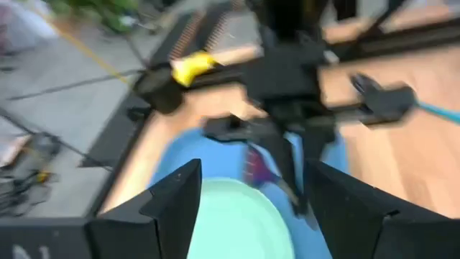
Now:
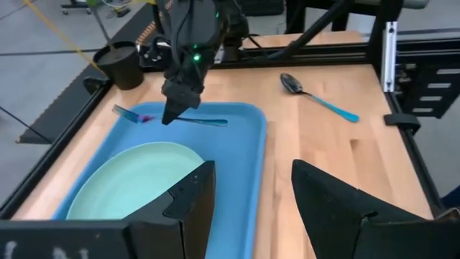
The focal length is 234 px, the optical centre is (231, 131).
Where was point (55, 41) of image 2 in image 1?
[101, 68]
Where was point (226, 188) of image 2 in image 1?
[306, 236]
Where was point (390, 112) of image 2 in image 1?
out of view
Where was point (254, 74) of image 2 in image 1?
hidden
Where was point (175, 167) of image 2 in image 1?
[237, 209]
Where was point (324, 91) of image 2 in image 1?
[416, 88]
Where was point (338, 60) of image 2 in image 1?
[425, 44]
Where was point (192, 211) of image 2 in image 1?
on the gripper
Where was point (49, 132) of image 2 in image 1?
[102, 155]
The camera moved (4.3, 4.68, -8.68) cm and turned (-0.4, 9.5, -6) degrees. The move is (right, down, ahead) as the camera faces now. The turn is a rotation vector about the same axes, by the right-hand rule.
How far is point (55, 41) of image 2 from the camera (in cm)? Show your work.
In image 1: (101, 68)
Lens distortion: small
With the camera's turn undone = (101, 68) rotated by (0.4, -9.5, 6) degrees = (53, 42)
Disparity in x = 53 − 55 = -2 px, too small to triangulate
Depth ≈ 322.5 cm
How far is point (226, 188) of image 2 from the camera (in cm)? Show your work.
In image 1: (306, 236)
Lens distortion: small
With the camera's turn undone = (306, 236) rotated by (0.4, -9.5, 6) degrees = (254, 236)
Disparity in y = 236 − 188 = 48 px
Pixels from centre = 236 − 131 = 105 px
Depth = (focal length × move down − pixels from centre × move ahead) ÷ disparity = (234 × 4.68 − 105 × (-8.68)) ÷ 48 = (1095.12 − (-911.4)) ÷ 48 = 2006.52 ÷ 48 = 41.8 cm
